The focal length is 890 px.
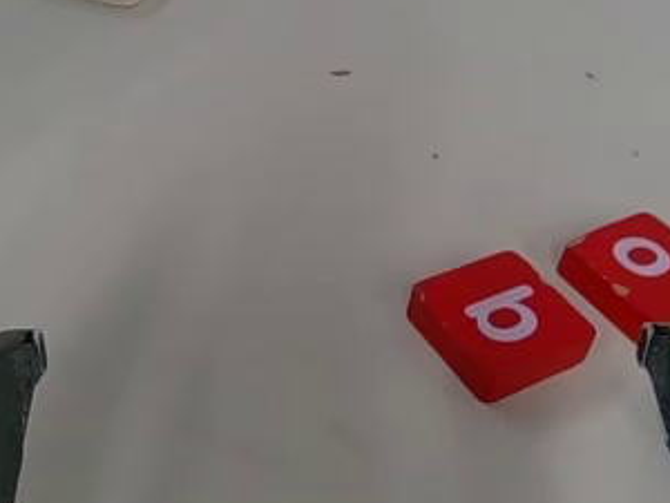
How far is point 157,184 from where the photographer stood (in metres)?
0.223

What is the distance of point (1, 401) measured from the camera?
3.46 inches

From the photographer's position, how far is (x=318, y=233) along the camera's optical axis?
0.218 metres

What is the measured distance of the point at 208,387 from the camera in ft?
0.589

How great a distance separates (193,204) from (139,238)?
0.018 m

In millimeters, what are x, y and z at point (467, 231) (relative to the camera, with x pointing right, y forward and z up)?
(33, 225, 5)

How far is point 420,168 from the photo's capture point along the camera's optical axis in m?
0.242

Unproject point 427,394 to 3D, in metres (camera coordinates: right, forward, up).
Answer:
(0.020, 0.186, -0.030)

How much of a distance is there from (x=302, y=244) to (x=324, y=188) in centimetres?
2.2

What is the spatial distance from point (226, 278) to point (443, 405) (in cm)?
5.7

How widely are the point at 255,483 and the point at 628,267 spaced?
0.328ft

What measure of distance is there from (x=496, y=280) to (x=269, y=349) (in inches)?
2.07

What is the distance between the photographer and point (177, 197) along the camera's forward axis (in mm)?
221

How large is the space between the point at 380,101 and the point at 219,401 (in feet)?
0.388

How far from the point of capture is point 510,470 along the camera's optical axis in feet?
0.573

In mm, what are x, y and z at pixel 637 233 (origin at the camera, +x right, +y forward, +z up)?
(72, 214, 4)

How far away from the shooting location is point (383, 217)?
22.5 centimetres

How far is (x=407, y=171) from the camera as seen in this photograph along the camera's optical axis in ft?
0.789
